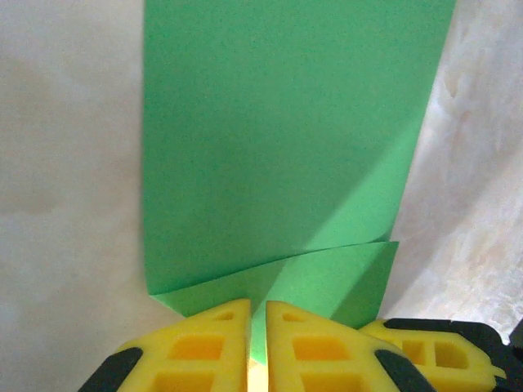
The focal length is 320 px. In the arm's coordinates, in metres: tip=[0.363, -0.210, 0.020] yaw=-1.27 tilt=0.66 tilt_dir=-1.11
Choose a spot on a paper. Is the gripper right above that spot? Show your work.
Paper: at (286, 139)
Spot straight below the gripper: (249, 306)
Gap right in the picture: about 0.012 m
Gap up in the picture: about 0.050 m
Picture right, in the arm's axes = (cos(yaw), sin(yaw)) = (cos(-1.27), sin(-1.27)) = (0.296, -0.955)
Picture up, in the arm's axes = (-sin(yaw), cos(yaw)) = (0.955, 0.296)
Move = gap right * picture right + gap up * picture up = 0.012 * (0.296, -0.955) + 0.050 * (0.955, 0.296) = (0.051, 0.003) m
New position = tip + move = (0.363, -0.210) + (0.051, 0.003) = (0.414, -0.207) m
Distance to move = sqrt(0.051^2 + 0.003^2) = 0.051 m
Lined up (within 0.02 m)? 0.051 >= 0.02, so no
